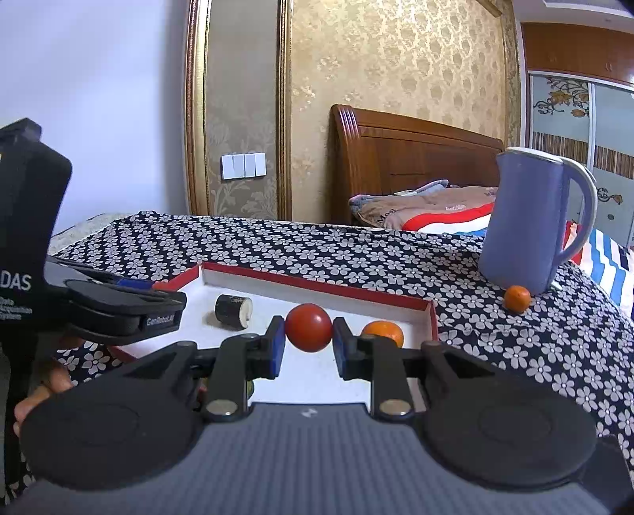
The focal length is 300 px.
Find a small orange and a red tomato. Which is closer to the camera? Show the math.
Small orange: at (390, 328), depth ~ 27.9 cm
Red tomato: at (307, 326), depth ~ 13.1 cm
Comparison: 13.1 < 27.9
Answer: red tomato
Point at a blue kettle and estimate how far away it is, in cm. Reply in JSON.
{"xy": [522, 252], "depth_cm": 39.0}
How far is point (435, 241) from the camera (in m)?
0.597
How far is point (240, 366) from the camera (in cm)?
7.6
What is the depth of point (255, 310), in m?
0.362
